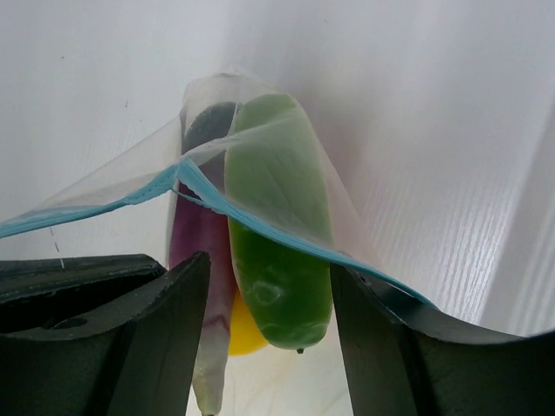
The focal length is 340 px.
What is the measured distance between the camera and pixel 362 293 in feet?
0.323

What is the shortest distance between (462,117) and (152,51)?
0.813 ft

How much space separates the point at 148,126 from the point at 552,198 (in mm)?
302

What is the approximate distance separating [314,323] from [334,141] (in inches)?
5.57

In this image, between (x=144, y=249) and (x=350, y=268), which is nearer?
(x=350, y=268)

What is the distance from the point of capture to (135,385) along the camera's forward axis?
0.231 ft

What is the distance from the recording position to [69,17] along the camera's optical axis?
31.3cm

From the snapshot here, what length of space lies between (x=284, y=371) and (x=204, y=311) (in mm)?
164

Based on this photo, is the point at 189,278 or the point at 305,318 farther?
the point at 305,318

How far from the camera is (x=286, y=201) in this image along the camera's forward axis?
15.0cm

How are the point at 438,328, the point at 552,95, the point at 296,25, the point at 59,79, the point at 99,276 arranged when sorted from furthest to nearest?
the point at 59,79, the point at 296,25, the point at 552,95, the point at 99,276, the point at 438,328

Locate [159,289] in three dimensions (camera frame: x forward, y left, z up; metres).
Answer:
(0.097, 0.034, -0.023)

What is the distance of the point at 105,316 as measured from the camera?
3.08 inches

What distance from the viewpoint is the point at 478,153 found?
0.726 ft

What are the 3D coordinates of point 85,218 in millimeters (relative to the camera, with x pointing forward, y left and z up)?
(323, 182, -10)

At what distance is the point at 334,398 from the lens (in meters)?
0.262

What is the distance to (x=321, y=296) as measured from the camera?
0.150 m

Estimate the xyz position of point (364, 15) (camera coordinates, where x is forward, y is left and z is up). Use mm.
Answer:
(237, -60, 134)

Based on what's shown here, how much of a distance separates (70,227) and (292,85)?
0.251m

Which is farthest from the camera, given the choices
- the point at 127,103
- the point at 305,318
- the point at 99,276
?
the point at 127,103

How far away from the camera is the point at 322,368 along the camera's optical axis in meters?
0.263

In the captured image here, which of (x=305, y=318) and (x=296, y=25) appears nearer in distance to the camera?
(x=305, y=318)

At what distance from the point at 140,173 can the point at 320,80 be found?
0.563 feet
